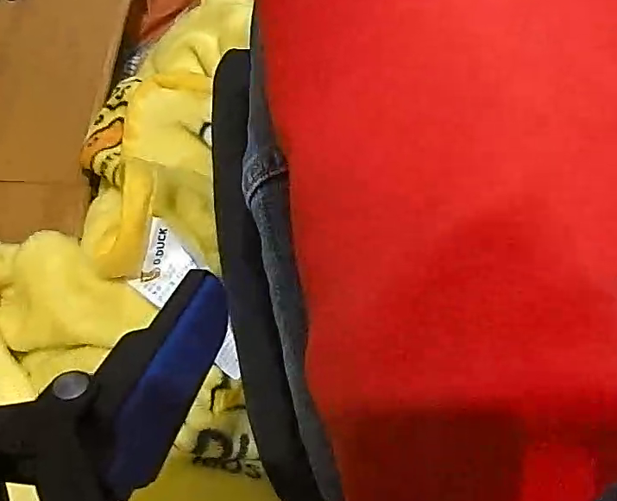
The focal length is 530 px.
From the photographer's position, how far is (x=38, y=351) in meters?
0.28

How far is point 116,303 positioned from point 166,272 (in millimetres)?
32

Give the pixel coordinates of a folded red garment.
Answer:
(512, 162)

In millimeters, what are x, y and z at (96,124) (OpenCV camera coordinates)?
(-173, -90, 393)

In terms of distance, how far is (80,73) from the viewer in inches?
16.97

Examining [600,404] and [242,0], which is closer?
[600,404]

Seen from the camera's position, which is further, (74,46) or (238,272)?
(74,46)

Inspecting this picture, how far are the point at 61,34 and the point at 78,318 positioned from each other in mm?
323

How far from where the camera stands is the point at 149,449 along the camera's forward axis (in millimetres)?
89

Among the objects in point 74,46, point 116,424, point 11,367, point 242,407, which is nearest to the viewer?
point 116,424

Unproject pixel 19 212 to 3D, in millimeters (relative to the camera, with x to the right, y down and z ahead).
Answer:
(-226, -16, 369)

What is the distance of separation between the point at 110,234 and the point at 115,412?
223 millimetres

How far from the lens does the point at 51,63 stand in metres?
0.43

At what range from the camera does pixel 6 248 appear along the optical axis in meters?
0.32

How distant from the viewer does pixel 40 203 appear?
14.79 inches

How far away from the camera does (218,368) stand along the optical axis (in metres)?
0.24

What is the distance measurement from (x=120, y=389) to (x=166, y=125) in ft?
0.94

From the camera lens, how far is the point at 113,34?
0.46 m

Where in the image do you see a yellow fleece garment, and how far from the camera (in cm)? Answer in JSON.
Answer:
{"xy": [149, 248], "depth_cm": 26.7}
